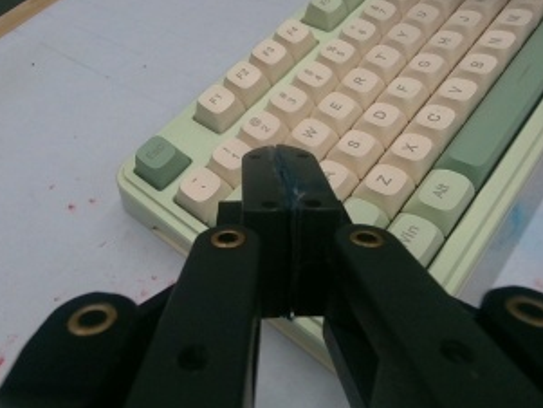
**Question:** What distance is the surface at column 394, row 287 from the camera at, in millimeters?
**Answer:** Around 66 mm.

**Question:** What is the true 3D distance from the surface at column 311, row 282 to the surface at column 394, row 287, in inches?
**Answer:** 1.0 in

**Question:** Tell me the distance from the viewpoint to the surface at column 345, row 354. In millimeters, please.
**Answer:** The camera is 77 mm from the surface at column 345, row 354.

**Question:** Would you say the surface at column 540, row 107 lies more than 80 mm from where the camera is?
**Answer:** yes

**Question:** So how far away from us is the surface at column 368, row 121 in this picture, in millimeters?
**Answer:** 164 mm.

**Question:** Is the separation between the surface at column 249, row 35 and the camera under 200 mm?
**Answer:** no

